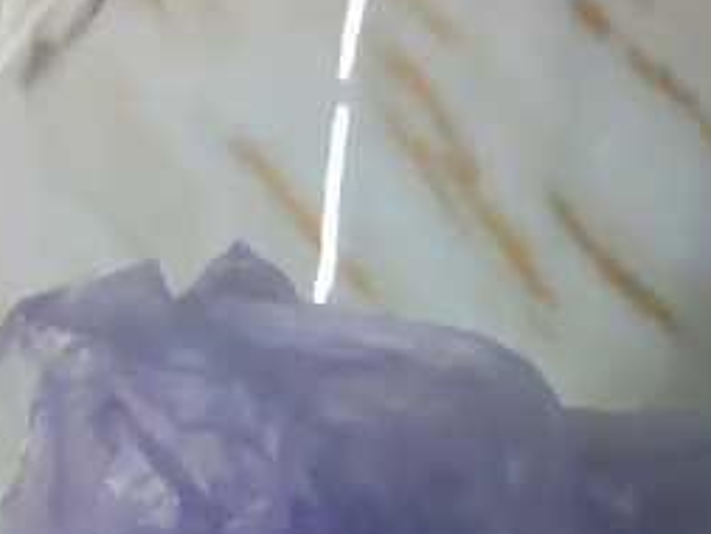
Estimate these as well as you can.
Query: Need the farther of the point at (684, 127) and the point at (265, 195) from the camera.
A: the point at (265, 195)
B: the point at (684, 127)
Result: A
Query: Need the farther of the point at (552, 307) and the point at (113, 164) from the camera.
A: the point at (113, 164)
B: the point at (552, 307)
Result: A
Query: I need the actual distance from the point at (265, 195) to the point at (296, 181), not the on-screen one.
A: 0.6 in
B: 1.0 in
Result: A
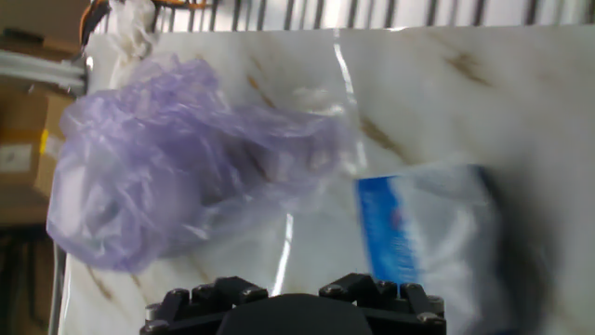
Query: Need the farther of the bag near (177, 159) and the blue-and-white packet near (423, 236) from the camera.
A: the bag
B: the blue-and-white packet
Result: A
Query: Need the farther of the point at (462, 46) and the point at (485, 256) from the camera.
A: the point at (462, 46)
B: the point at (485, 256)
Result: A
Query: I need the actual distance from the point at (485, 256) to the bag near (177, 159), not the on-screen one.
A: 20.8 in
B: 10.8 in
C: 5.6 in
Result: B
